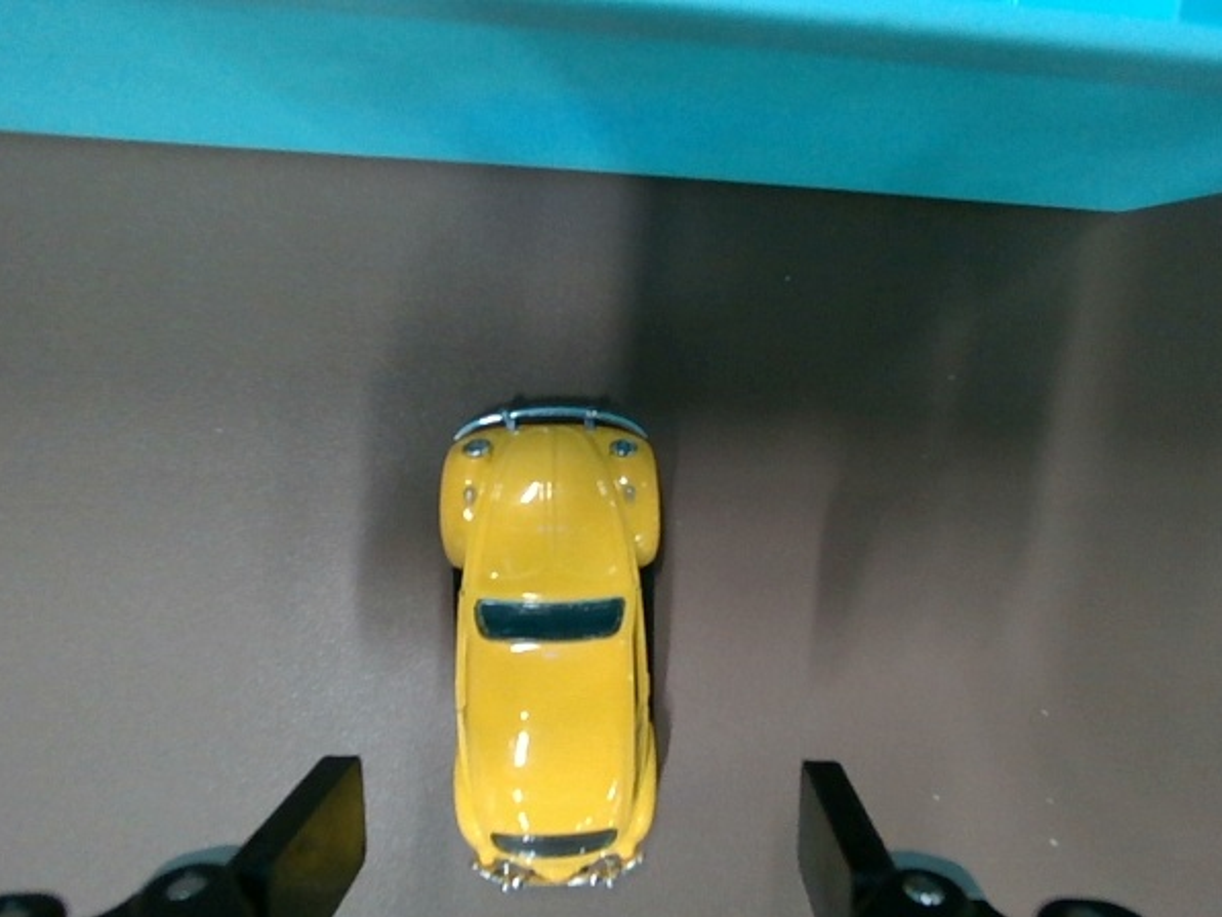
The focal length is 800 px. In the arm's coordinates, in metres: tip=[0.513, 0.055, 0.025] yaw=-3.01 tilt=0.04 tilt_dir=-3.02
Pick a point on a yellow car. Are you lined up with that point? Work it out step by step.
Yellow car: pixel (546, 487)
Spot straight below the gripper: (588, 774)
Gap right in the image ~ -0.008 m
Gap up in the image ~ 0.061 m
Image right, in the arm's axes = (cos(yaw), sin(yaw)) = (cos(-3.01), sin(-3.01)) = (-0.991, -0.131)
Image up, in the arm's axes = (-sin(yaw), cos(yaw)) = (0.131, -0.991)
Move = gap right * image right + gap up * image up = -0.008 * (-0.991, -0.131) + 0.061 * (0.131, -0.991) = (0.016, -0.059) m
Target = tip + move = (0.513, 0.055) + (0.016, -0.059) = (0.529, -0.004) m
Length of the move = sqrt(0.016**2 + (-0.059)**2) = 0.061 m
Lined up (within 0.02 m)? 0.061 >= 0.02, so no
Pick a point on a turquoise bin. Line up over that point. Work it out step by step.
Turquoise bin: pixel (1075, 103)
Spot straight below the gripper: (588, 774)
Gap right in the image ~ 0.075 m
Gap up in the image ~ 0.122 m
Image right, in the arm's axes = (cos(yaw), sin(yaw)) = (cos(-3.01), sin(-3.01)) = (-0.991, -0.131)
Image up, in the arm's axes = (-sin(yaw), cos(yaw)) = (0.131, -0.991)
Move = gap right * image right + gap up * image up = 0.075 * (-0.991, -0.131) + 0.122 * (0.131, -0.991) = (-0.058, -0.131) m
Target = tip + move = (0.513, 0.055) + (-0.058, -0.131) = (0.455, -0.076) m
Length of the move = sqrt((-0.058)**2 + (-0.131)**2) = 0.143 m
Lined up already (within 0.02 m)? 0.143 >= 0.02, so no
